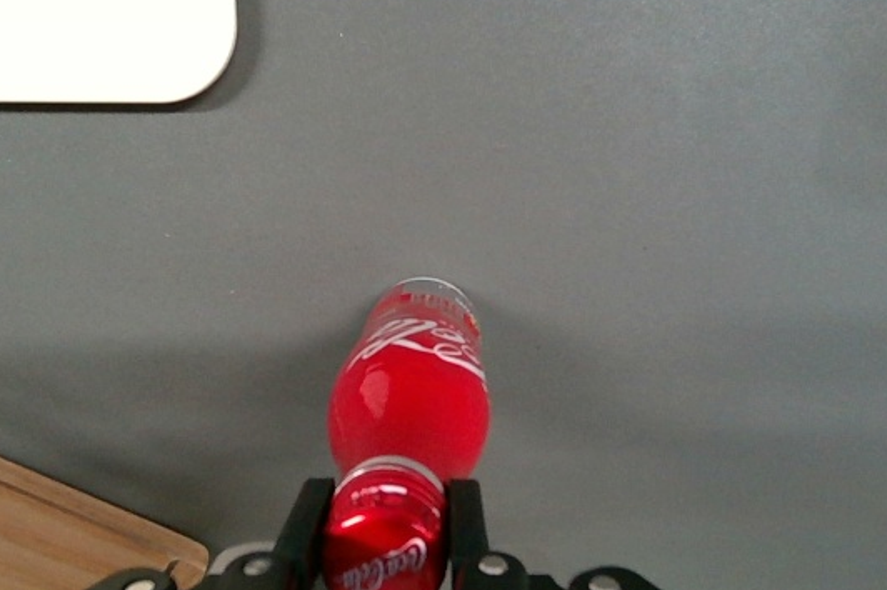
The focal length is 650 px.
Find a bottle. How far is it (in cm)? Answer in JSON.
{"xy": [409, 399], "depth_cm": 18.6}
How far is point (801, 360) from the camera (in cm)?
31.1
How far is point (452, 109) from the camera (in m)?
0.289
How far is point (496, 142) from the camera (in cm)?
29.2
